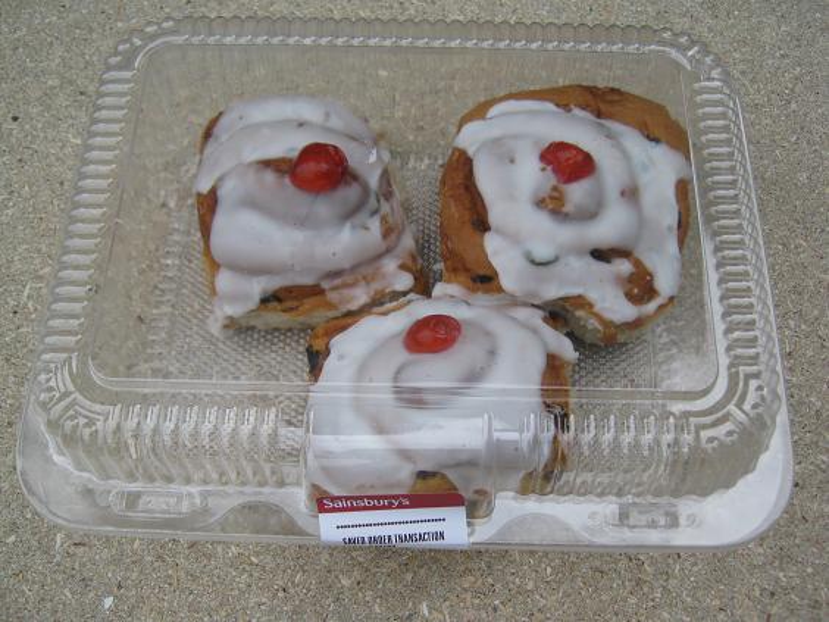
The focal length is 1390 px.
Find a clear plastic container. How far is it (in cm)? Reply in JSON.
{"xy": [247, 390], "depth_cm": 41.7}
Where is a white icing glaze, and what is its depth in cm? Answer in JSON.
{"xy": [424, 396], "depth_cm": 41.6}
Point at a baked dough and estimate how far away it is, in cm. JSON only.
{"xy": [475, 209], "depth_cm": 46.9}
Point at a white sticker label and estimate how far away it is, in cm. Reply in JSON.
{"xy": [394, 521], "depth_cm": 41.9}
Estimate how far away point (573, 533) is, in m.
0.43
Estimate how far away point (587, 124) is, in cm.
47.1
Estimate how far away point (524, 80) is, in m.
0.52
